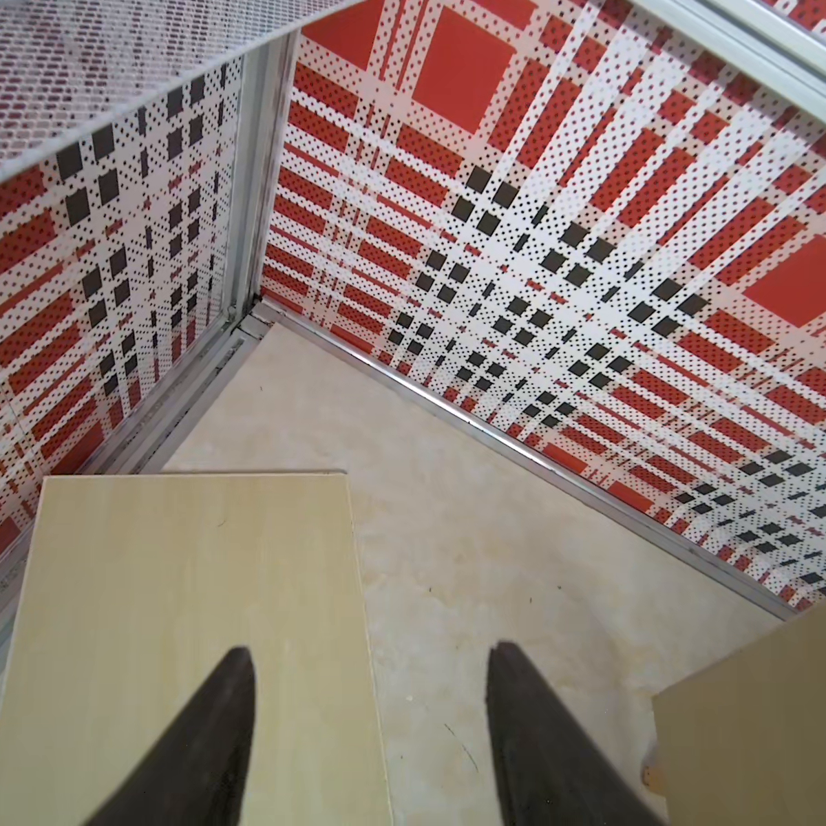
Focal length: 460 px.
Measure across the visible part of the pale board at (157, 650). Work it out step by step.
Actual span ~ 29.8 cm
Opposite edges: (11, 651), (368, 649)
Span in pixels = sqrt((368 - 11)**2 + (651 - 649)**2) = 357 px
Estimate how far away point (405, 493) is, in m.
0.561
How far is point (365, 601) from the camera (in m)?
0.477
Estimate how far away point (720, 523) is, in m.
0.683
